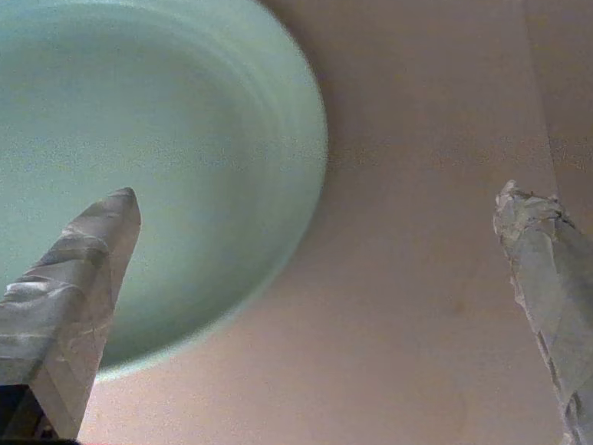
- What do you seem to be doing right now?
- Reaching towards a plate with an open gripper
- For the point at (516, 51) and the point at (311, 260), whose distance to the camera is larger?
- The point at (516, 51).
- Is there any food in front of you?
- No, none is visible.
- Taking depth into account, what's the distance between the point at (165, 332) and the dish at (19, 144)? In cm, please. Round it.
- 11 centimetres.
- what is distance of the point at (395, 164) to the camera
In cm, please. Round it.
- 23 centimetres.
- Depth to the dish at (19, 144), please. In cm, please. Round it.
- 21 centimetres.
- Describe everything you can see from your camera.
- A round, pale green plate sits on a plain pinkish-brown surface, partly cut off at the left of the view. Two gripper fingers wrapped in silvery-grey tape reach in from the lower left and the right, spread apart.
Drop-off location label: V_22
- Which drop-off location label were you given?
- The drop-off location label is V_22.
